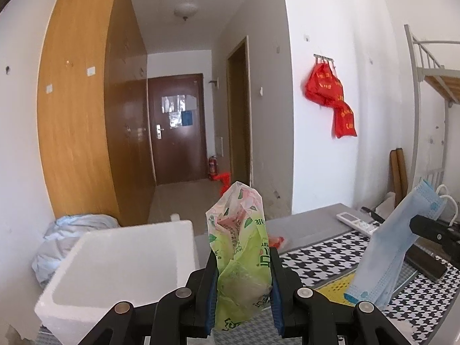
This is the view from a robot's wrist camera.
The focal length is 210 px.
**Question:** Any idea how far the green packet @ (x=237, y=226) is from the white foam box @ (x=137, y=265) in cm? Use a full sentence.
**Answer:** The segment joining the green packet @ (x=237, y=226) and the white foam box @ (x=137, y=265) has a length of 23.8 cm.

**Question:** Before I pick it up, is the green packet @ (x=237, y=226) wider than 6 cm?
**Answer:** No.

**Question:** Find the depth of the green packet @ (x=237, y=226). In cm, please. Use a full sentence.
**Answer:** In this image, the depth of the green packet @ (x=237, y=226) is roughly 11.3 cm.

